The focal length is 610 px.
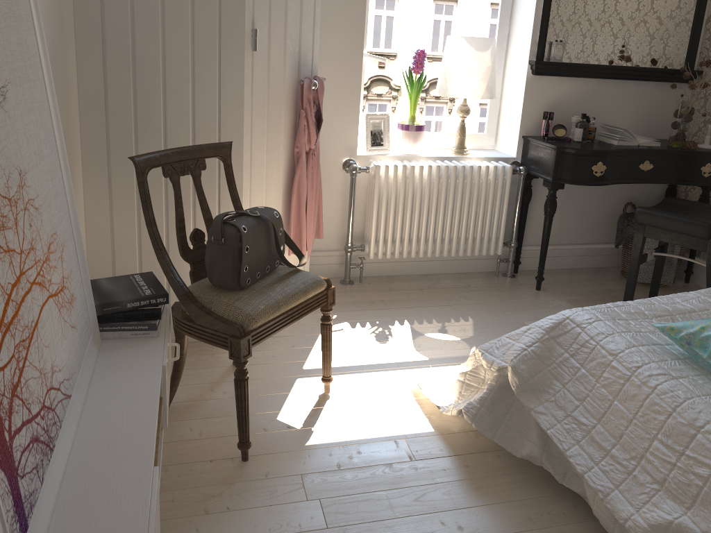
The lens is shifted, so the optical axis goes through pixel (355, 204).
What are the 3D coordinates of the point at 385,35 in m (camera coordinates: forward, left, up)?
(3.41, -0.17, 0.94)

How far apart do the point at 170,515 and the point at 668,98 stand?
3463mm

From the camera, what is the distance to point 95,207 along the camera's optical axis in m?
2.39

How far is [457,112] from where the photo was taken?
347 cm

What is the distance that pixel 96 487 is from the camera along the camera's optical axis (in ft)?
3.77

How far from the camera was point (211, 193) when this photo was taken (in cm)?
249

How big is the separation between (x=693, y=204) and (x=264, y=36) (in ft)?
7.55

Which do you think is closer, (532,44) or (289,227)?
(289,227)

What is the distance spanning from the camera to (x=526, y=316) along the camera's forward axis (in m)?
3.08

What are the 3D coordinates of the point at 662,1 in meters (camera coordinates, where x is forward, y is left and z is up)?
(3.50, -1.75, 1.16)

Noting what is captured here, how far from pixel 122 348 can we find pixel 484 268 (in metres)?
2.45

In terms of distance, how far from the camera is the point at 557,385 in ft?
6.00

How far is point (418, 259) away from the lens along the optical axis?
3537 millimetres

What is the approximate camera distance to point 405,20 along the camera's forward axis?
11.2 ft

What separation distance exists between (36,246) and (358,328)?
5.97 feet

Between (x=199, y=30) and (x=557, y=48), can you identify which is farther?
(x=557, y=48)

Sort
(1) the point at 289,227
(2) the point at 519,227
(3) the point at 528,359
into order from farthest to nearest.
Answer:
1. (2) the point at 519,227
2. (1) the point at 289,227
3. (3) the point at 528,359

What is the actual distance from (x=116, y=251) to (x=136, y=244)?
0.27ft

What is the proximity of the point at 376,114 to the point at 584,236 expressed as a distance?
1550 mm

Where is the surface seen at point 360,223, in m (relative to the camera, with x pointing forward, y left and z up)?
(3.40, -0.03, -0.11)

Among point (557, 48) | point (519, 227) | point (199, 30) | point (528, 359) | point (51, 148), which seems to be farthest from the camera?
point (519, 227)

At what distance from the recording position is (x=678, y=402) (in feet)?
4.91

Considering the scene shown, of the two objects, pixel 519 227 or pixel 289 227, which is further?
pixel 519 227
